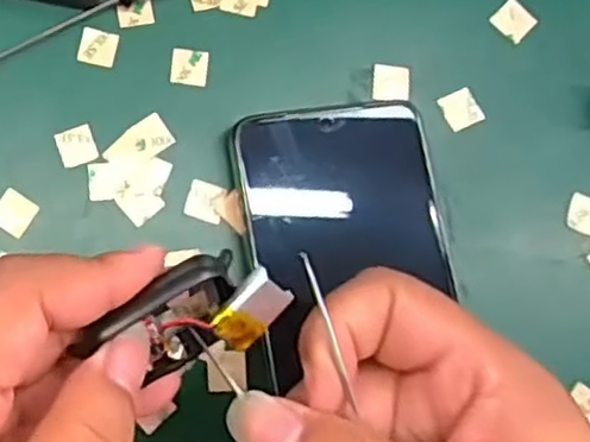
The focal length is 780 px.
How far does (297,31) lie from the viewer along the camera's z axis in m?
0.348

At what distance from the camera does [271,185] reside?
12.69 inches

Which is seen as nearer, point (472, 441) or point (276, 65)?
point (472, 441)

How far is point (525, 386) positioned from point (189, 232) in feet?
0.457

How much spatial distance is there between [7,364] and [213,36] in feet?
0.669

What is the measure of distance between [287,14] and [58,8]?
10.1cm

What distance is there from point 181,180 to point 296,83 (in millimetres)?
66

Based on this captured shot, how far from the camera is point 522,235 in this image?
0.369 metres

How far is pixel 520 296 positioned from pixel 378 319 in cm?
14.4

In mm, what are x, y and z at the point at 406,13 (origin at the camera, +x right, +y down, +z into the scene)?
(46, -92, 360)

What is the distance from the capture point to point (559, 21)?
38.4 centimetres

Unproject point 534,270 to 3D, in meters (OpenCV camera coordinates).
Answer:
(0.092, 0.018, 0.368)

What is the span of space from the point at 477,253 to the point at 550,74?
0.290ft

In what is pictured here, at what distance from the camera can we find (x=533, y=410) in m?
0.231

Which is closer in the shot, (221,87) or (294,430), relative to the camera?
(294,430)

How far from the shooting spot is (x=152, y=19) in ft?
1.074

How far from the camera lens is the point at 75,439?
7.04 inches

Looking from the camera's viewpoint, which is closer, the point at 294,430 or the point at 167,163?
the point at 294,430

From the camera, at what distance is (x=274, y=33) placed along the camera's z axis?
0.344m

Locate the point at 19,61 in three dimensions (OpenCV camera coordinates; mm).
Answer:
(-114, -67, 308)

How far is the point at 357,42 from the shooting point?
0.356 m
